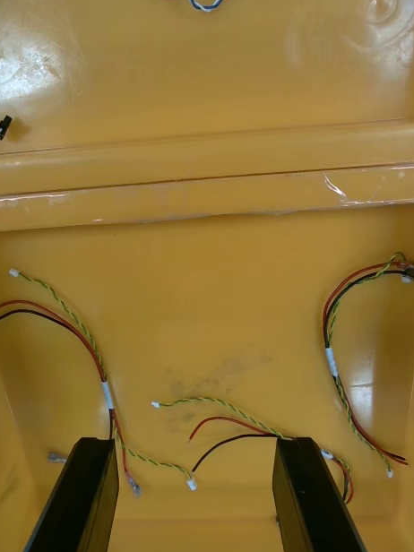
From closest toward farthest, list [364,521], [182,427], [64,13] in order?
[64,13], [182,427], [364,521]

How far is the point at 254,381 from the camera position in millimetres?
253

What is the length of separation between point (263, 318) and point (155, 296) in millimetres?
73

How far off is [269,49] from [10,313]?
22.8 centimetres

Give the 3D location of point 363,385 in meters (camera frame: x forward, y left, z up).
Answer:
(0.253, -0.111, -0.078)

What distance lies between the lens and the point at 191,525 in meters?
0.299

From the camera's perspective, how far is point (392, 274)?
0.742ft

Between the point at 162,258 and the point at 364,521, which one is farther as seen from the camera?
the point at 364,521

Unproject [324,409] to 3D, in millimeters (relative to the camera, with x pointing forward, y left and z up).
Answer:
(259, -86, -97)

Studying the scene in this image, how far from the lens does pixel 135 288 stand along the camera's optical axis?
231 millimetres

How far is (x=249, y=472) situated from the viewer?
28.0 centimetres

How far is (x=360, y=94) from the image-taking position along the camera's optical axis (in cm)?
19.3

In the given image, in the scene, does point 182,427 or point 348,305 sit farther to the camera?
point 182,427

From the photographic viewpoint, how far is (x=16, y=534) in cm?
26.5

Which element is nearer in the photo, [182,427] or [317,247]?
[317,247]

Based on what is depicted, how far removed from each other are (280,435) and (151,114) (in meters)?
0.238

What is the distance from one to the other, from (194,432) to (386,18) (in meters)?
0.281

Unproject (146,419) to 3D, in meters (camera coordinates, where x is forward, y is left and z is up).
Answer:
(0.265, 0.046, -0.109)

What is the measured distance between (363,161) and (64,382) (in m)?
0.237

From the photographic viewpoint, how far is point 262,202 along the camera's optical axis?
14.9 centimetres

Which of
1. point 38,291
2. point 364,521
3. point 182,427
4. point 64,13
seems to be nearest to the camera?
point 64,13

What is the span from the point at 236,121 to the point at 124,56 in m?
0.069

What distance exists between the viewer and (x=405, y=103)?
19.5cm
